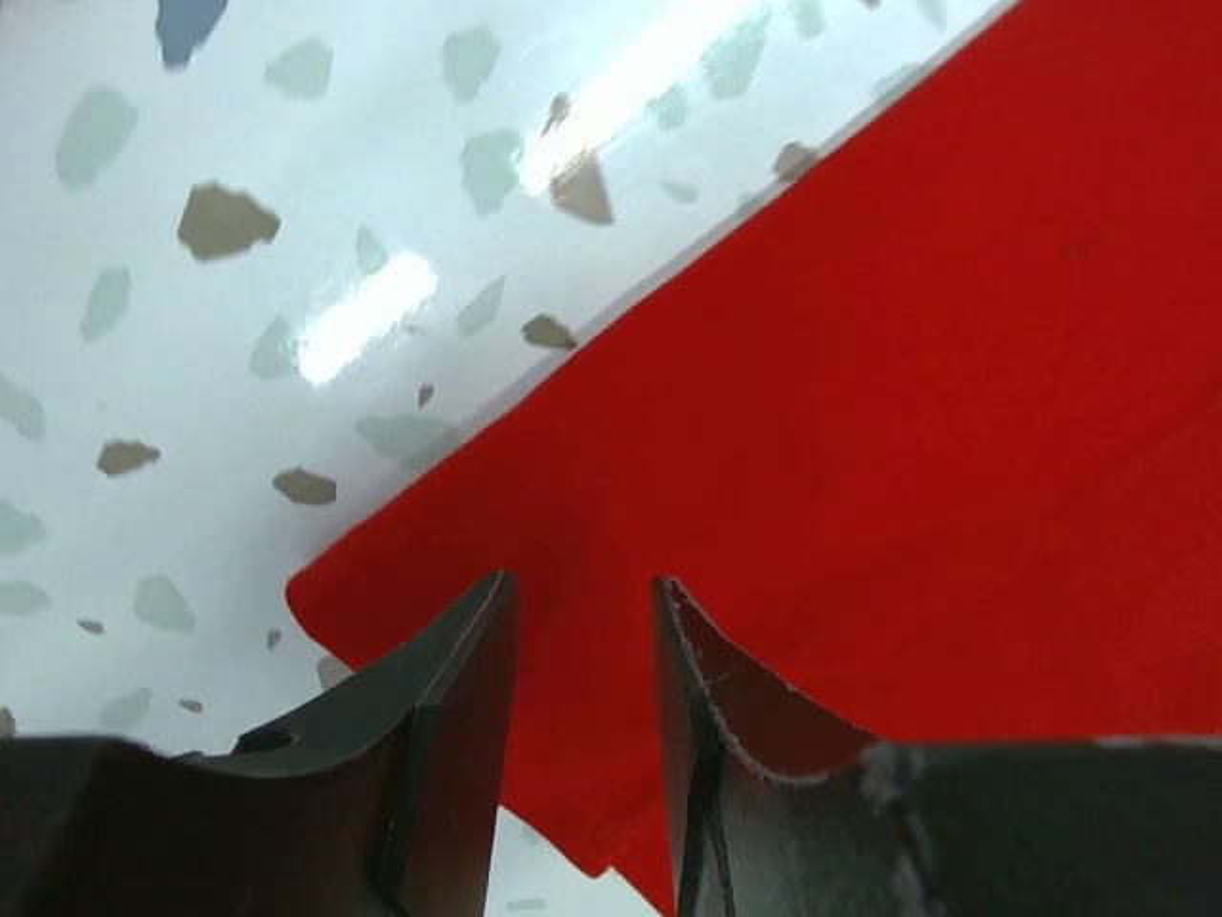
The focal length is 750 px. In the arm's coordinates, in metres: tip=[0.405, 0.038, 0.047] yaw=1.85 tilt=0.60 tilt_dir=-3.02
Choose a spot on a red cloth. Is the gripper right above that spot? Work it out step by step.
Red cloth: at (917, 344)
Where the gripper would land: (573, 530)
Error right in the picture: about 0.085 m
Error up in the picture: about 0.044 m
Picture right, in the arm's axes = (cos(yaw), sin(yaw)) = (cos(1.85), sin(1.85)) = (-0.276, 0.961)
Picture up, in the arm's axes = (-sin(yaw), cos(yaw)) = (-0.961, -0.276)
Move = error right * picture right + error up * picture up = 0.085 * (-0.276, 0.961) + 0.044 * (-0.961, -0.276) = (-0.066, 0.070) m
Target = tip + move = (0.405, 0.038) + (-0.066, 0.070) = (0.339, 0.108) m
Distance to move = sqrt((-0.066)^2 + 0.070^2) = 0.096 m
Lined up (within 0.02 m)? 0.096 >= 0.02, so no
